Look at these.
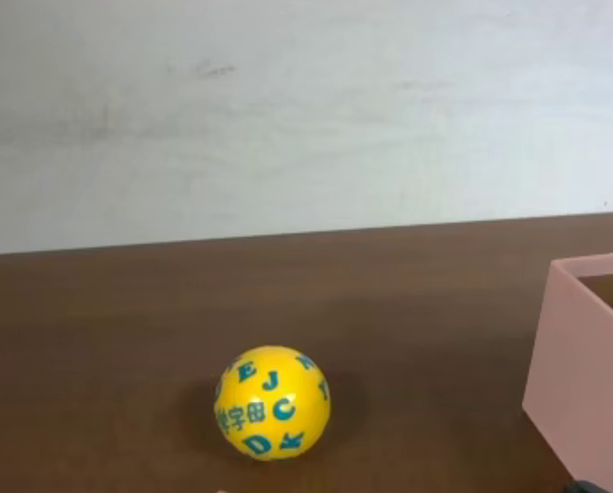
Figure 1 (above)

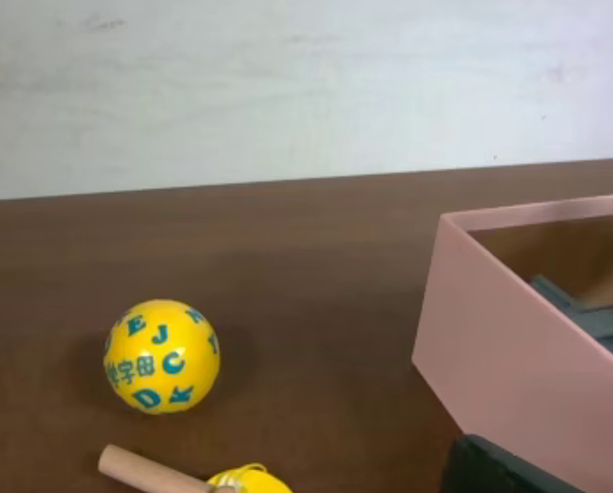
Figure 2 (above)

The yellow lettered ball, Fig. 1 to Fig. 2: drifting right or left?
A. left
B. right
A
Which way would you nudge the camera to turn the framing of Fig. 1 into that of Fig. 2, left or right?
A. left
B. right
B
